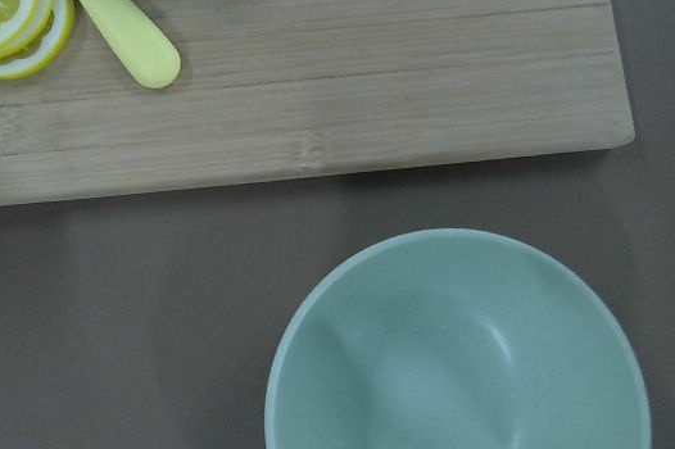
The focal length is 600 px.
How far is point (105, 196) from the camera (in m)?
0.272
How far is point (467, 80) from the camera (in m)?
0.264
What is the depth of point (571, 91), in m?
0.264
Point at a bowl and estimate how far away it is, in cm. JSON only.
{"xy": [451, 361], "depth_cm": 26.1}
